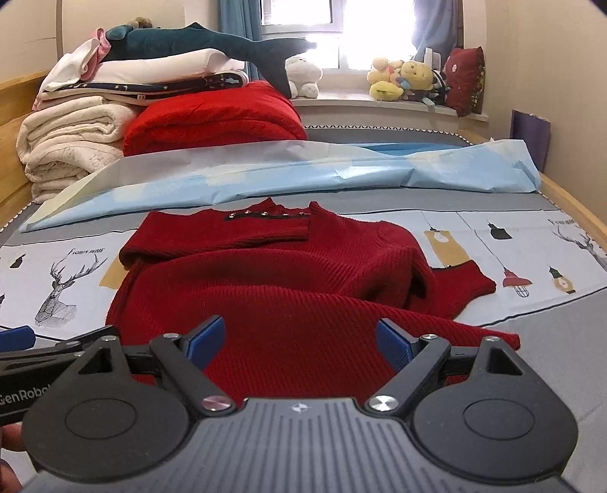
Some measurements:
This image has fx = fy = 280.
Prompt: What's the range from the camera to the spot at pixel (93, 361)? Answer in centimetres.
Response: approx. 6.9 cm

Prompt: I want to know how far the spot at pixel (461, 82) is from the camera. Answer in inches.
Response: approx. 43.5 in

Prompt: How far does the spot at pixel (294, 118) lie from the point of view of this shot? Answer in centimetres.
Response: approx. 81.0 cm

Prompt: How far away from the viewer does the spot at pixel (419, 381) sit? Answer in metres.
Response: approx. 0.067 m

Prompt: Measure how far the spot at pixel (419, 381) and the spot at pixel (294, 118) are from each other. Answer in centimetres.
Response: approx. 87.5 cm

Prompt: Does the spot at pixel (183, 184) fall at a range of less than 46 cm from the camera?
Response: no

